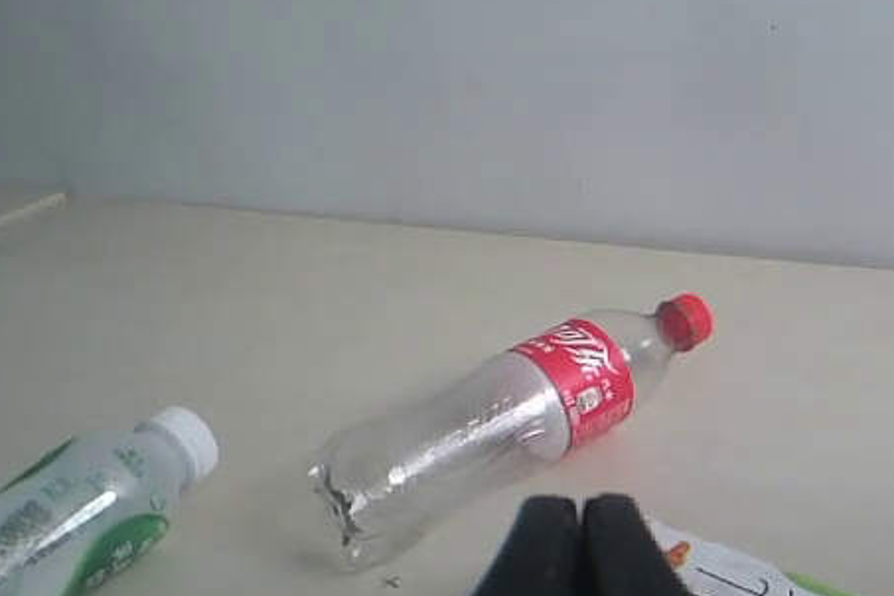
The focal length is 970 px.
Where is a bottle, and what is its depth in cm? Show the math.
Position in the image: (70, 523)
Opposite edges: (13, 480), (94, 587)
Span in the image = sqrt((94 - 13)^2 + (587 - 480)^2) = 134 px
Physical span ≈ 5.9 cm
Depth = focal length * physical span / span in the image = 970 * 5.9 / 134 = 42.7 cm
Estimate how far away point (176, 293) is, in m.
0.758
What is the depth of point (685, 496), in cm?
47.5
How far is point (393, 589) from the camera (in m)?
0.439
